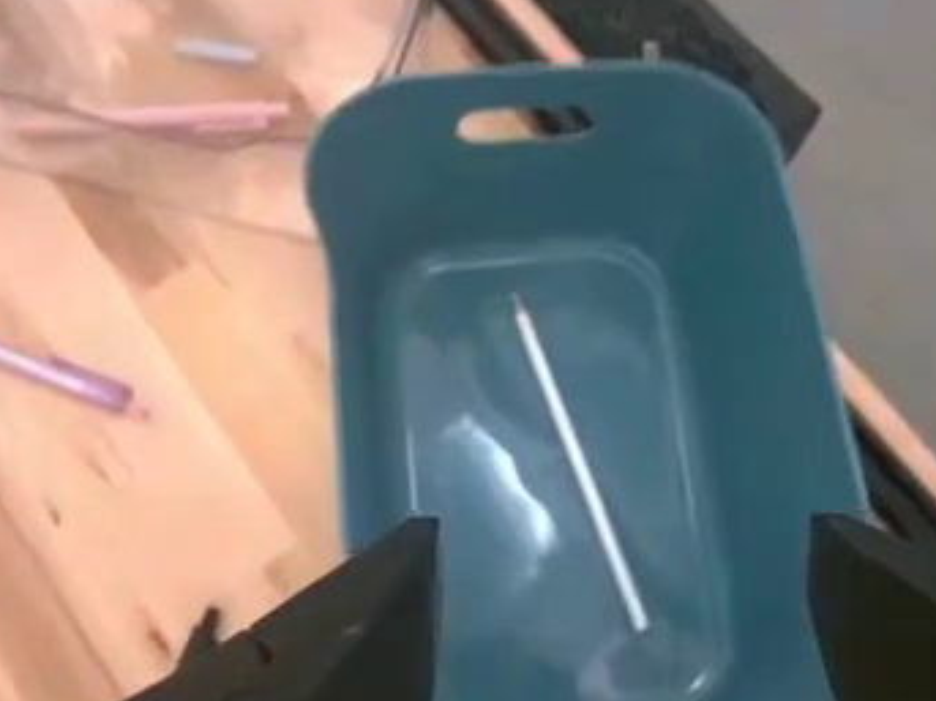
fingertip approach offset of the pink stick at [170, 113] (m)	0.390
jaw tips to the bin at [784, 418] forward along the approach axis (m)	0.237
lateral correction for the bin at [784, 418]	right
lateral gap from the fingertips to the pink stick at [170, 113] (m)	left 0.205
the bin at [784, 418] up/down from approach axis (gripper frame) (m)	down 0.079
